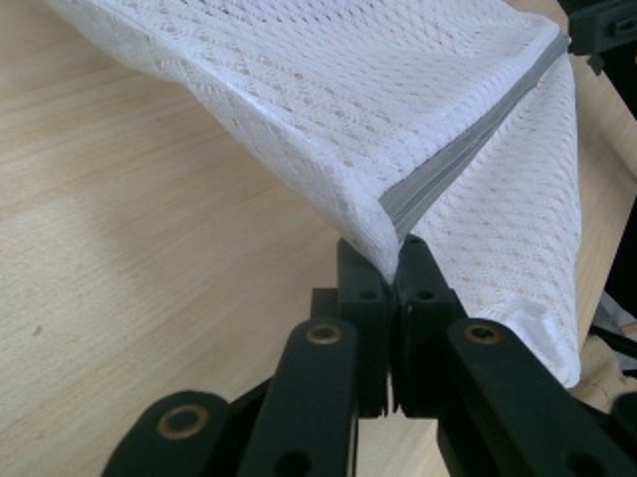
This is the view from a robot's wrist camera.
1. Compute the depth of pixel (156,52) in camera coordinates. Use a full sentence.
The depth of pixel (156,52) is 4.2 inches.
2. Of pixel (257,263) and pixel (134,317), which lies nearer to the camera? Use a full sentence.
Of the two, pixel (257,263) and pixel (134,317), the one nearest the camera is pixel (134,317).
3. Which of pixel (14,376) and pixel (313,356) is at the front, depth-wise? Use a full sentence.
Of pixel (14,376) and pixel (313,356), the lower depth value goes to pixel (313,356).
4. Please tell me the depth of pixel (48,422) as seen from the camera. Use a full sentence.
The distance from the camera to pixel (48,422) is 4.1 inches.
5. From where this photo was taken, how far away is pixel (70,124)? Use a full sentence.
The range from the camera to pixel (70,124) is 5.2 inches.
